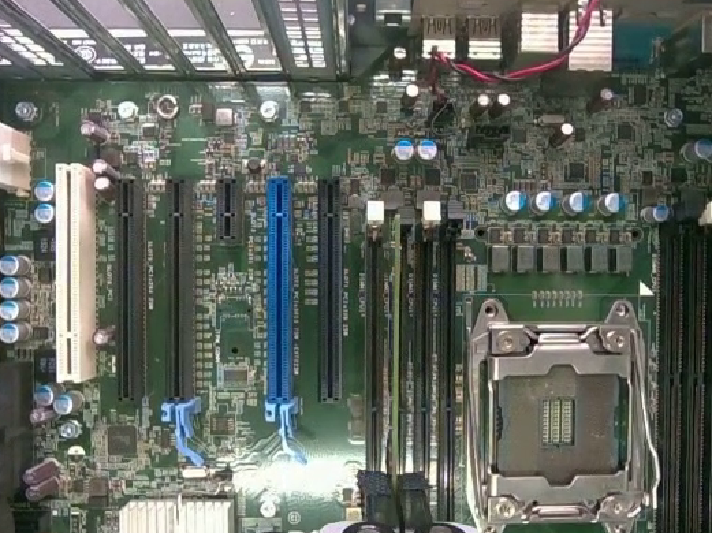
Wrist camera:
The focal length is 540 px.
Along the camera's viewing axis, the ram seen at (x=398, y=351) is 22.4 cm out.
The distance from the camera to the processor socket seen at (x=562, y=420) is 22.4 cm.
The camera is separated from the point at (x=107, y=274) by 22.7 cm.
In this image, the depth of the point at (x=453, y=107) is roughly 21.1 cm.
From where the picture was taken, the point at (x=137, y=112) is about 23.0 cm away.
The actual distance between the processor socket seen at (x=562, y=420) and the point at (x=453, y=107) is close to 13.7 cm.
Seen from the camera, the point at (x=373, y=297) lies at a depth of 22.7 cm.
